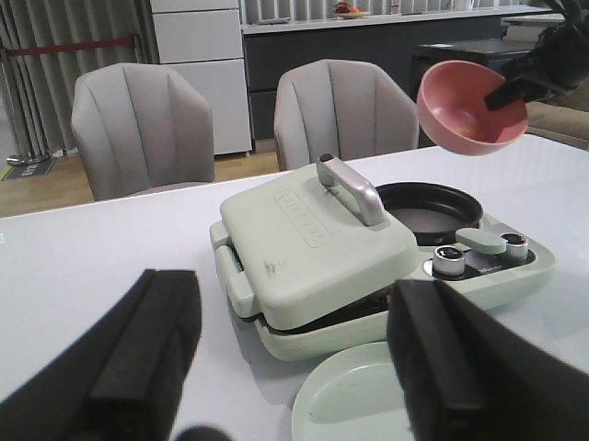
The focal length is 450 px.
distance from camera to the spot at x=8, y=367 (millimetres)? 483 mm
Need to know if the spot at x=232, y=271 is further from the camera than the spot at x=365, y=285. yep
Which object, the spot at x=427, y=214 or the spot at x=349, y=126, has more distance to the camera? the spot at x=349, y=126
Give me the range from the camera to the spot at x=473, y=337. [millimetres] 84 mm
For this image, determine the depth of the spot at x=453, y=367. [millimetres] 82 mm
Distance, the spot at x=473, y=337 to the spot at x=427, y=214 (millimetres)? 576 mm
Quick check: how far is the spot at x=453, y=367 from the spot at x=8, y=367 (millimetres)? 542 mm
